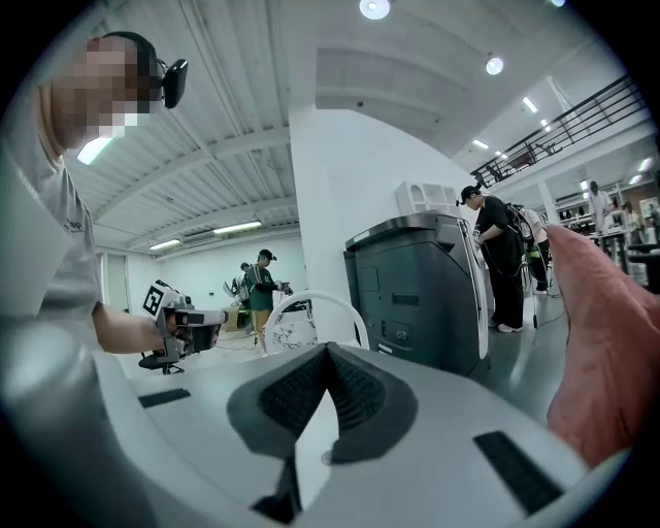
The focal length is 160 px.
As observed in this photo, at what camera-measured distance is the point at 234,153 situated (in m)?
1.419

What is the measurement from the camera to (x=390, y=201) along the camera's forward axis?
2.001 meters

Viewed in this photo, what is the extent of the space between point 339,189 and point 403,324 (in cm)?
176.7

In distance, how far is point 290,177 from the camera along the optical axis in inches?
95.75

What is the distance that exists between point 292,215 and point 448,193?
3.221 m

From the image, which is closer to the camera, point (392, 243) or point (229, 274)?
point (392, 243)

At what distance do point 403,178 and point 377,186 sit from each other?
0.498 metres

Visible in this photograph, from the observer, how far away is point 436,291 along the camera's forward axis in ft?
1.665

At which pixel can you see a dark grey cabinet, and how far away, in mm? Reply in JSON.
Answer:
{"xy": [419, 300], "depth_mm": 536}

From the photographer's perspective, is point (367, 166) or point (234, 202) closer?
point (367, 166)

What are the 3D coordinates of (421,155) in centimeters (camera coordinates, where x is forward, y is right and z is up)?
(216.3, 159.3, 192.7)

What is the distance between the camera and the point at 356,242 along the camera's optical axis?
77.4 cm

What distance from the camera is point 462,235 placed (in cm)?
58.8

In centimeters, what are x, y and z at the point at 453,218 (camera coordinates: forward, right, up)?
(58.0, 55.5, 21.3)

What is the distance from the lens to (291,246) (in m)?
3.902

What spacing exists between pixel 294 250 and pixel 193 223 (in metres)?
2.494

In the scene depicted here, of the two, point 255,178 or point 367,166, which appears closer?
point 367,166

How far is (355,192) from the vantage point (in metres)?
1.912
